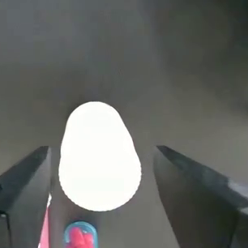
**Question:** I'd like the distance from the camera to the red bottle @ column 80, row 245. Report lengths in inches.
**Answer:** The red bottle @ column 80, row 245 sits about 6.3 in away.

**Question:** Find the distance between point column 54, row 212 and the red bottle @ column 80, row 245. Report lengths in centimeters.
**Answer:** roughly 2.8 cm

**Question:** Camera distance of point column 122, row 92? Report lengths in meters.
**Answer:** About 0.158 m.

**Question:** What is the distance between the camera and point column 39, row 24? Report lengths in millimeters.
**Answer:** Somewhere near 142 mm.

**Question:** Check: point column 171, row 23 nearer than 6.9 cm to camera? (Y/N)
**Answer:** N

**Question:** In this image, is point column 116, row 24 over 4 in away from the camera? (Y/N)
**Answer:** Y

